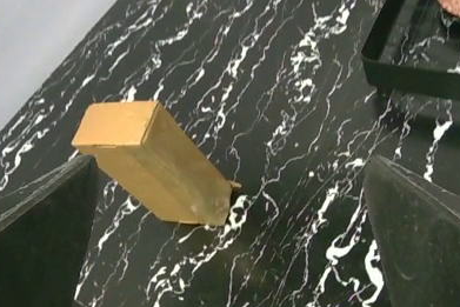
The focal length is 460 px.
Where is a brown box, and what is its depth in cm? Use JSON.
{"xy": [138, 144], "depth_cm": 42.3}
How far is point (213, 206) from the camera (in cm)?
53.4
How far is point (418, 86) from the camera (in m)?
0.532
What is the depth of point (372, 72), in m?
0.552
